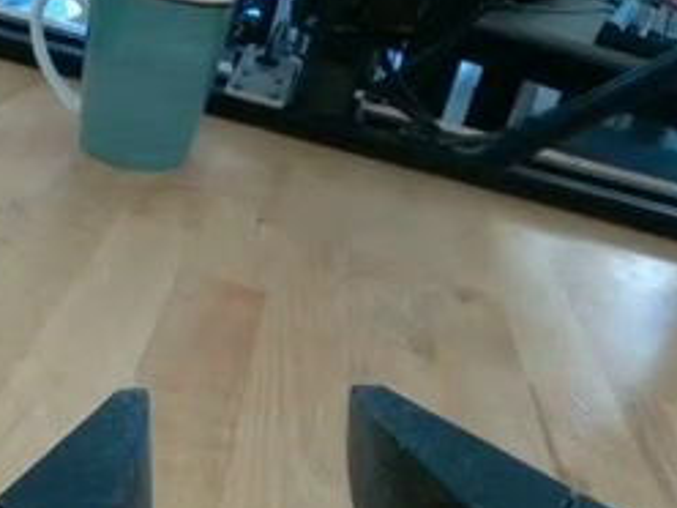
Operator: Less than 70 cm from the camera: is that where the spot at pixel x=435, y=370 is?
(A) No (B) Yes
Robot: B
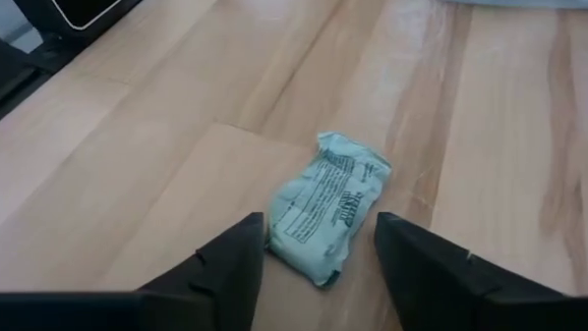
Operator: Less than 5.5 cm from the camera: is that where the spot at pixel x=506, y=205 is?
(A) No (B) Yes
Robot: A
